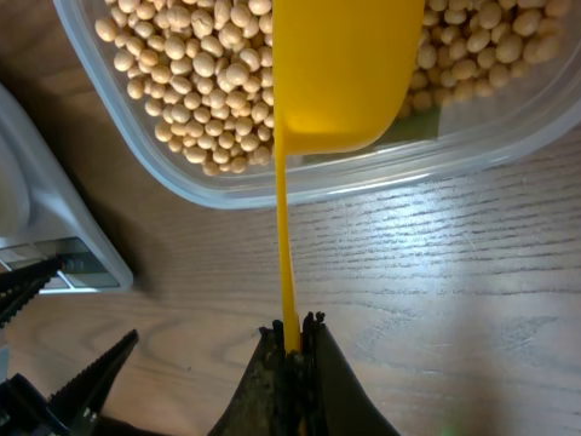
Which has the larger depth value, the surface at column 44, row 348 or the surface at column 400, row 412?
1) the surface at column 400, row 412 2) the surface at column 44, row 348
2
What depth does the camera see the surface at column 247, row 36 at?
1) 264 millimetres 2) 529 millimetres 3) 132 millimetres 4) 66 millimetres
3
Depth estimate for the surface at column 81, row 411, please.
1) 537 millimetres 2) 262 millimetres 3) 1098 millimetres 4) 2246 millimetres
2
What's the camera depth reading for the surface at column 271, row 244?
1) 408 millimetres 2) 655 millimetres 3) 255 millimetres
3
